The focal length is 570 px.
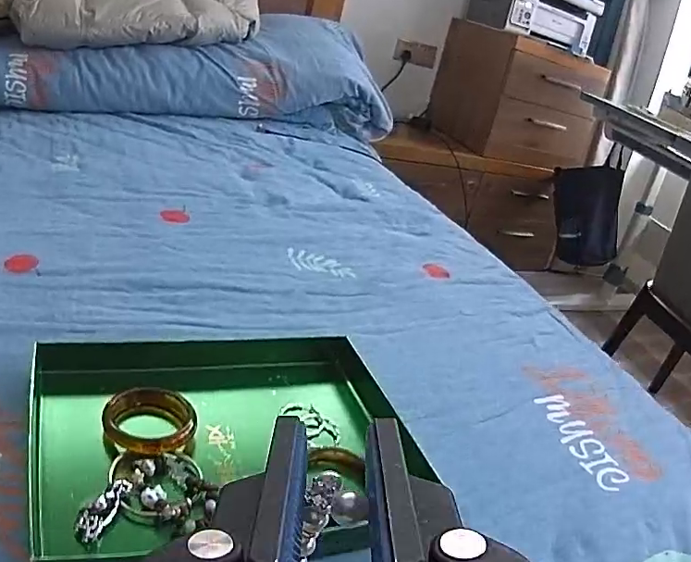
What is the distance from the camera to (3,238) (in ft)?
2.02

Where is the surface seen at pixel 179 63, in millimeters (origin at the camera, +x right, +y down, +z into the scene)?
(-374, -494, 1192)

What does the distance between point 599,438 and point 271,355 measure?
358mm

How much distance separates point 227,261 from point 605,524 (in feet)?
1.72

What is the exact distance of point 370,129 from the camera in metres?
1.48

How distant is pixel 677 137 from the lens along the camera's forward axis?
1.27 m

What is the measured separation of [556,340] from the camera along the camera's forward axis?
0.73m

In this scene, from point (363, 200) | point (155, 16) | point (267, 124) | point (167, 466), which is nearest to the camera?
point (167, 466)

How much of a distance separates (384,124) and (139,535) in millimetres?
1315

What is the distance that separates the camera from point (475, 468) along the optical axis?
1.575 feet

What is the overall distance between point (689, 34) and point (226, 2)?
1.75 meters

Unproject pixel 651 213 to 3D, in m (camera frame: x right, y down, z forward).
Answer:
(1.117, -0.247, 1.859)

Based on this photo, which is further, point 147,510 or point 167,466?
point 167,466

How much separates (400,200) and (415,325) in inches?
18.03

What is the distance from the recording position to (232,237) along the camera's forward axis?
0.77m

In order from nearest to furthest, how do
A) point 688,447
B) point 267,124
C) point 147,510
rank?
point 147,510 < point 688,447 < point 267,124

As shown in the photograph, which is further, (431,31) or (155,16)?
(431,31)

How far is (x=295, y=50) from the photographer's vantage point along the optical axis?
4.459 ft

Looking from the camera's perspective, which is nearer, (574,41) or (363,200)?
(363,200)

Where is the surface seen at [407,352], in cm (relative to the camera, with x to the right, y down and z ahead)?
(6.8, 7.8, 62.3)

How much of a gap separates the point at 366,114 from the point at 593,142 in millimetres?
1014

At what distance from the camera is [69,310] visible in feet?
1.75

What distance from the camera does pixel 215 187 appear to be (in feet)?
2.98
